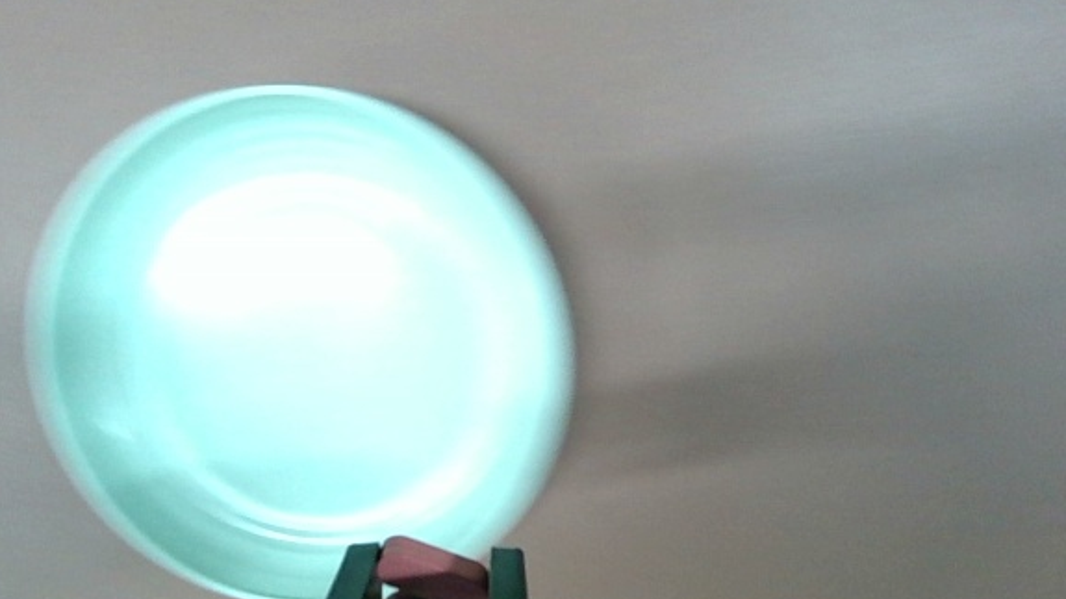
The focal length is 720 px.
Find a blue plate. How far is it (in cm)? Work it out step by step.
Location: (301, 329)
Edge pixels: (43, 419), (550, 258)
Size in pixels = √((550 − 43)² + (419 − 258)²) = 532 px
Actual size ≈ 20.8 cm
Distance = focal length × actual size ÷ size in pixels = 720 × 20.8 ÷ 532 = 28.2 cm
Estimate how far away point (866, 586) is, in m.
0.297
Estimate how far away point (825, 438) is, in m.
0.287
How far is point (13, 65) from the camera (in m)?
0.282
